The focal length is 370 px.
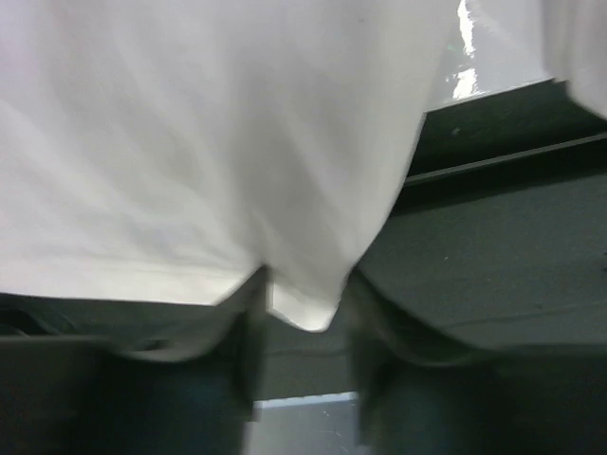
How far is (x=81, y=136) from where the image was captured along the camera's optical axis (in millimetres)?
119

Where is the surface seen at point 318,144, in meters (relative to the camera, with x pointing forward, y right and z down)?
(0.113, 0.003, -0.026)

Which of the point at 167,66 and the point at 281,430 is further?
the point at 281,430

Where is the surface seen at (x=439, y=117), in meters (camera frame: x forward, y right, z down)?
(0.112, 0.040, -0.034)

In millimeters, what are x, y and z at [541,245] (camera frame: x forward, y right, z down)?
(136, 86, 6)

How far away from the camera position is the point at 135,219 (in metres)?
0.138

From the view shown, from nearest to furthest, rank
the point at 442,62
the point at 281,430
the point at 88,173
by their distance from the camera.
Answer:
the point at 442,62 → the point at 88,173 → the point at 281,430

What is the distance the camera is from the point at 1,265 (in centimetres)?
16.2

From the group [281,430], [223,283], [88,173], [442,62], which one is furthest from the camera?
[281,430]

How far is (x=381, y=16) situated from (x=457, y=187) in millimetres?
60

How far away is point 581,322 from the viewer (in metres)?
0.159

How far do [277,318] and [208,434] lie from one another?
0.339 ft

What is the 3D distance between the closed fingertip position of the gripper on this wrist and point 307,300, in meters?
0.012

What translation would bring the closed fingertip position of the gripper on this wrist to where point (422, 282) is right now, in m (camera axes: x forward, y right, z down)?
(0.002, 0.048, 0.003)

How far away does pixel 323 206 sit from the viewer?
0.126m

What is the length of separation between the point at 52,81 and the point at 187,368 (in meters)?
0.104

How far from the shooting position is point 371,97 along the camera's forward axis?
10.5 centimetres

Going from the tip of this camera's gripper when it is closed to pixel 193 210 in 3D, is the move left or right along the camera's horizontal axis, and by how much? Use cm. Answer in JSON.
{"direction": "left", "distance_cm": 4.0}

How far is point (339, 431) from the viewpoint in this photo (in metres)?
0.246

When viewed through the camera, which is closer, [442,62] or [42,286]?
[442,62]

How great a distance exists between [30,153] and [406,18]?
0.128 m

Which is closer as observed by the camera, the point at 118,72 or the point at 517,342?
the point at 118,72

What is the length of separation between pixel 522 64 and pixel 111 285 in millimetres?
172

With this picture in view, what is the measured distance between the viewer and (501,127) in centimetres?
11.4

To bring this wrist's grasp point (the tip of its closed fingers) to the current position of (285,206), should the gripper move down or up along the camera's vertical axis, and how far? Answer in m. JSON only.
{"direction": "up", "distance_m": 0.026}

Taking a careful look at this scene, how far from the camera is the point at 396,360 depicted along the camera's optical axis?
0.063m
